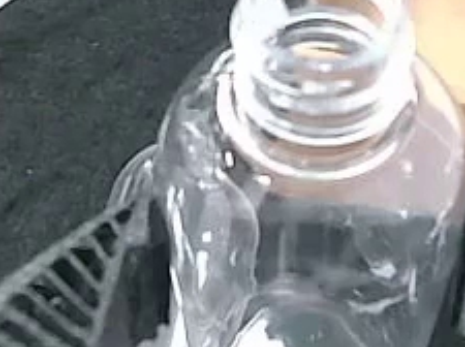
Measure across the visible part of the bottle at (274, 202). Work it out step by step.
True span ≈ 4.1 cm
Edges: (156, 163), (454, 262)
Span in pixels = sqrt((454 - 156)^2 + (262 - 163)^2) = 314 px
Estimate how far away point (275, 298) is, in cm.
12.4
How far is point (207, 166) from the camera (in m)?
0.115
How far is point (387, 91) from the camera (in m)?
0.107
